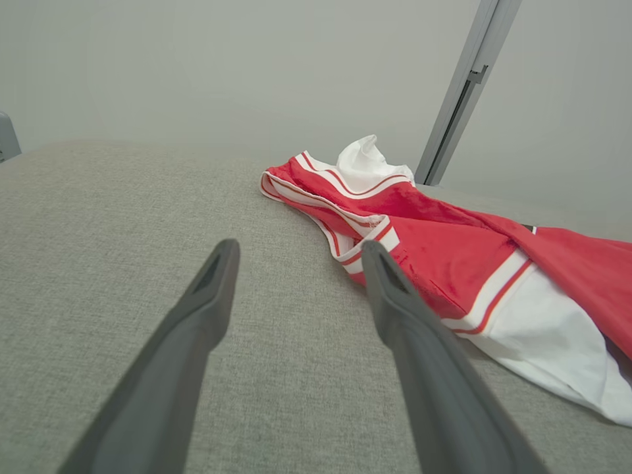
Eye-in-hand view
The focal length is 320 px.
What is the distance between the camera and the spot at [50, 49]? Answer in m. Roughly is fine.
0.62 m

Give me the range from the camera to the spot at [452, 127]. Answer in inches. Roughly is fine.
27 in

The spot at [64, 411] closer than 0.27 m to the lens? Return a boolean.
True

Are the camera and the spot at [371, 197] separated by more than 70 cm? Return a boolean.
False

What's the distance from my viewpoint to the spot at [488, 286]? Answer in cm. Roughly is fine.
22 cm

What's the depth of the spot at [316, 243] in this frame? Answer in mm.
281 mm

